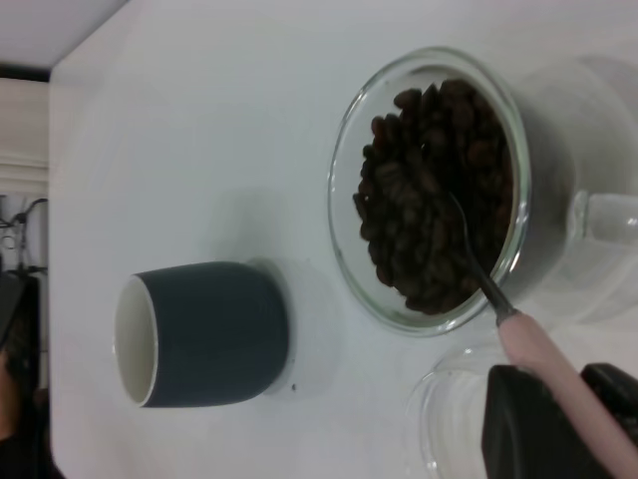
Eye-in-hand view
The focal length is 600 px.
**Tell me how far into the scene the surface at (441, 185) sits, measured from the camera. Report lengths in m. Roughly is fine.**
0.19 m.

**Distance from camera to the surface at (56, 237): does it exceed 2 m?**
no

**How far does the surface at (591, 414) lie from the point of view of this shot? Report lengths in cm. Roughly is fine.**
12 cm.

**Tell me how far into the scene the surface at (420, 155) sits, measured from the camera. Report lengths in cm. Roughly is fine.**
Roughly 20 cm from the viewpoint.

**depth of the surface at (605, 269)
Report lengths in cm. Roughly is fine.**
The surface at (605, 269) sits about 21 cm away.

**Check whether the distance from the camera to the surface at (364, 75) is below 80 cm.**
yes

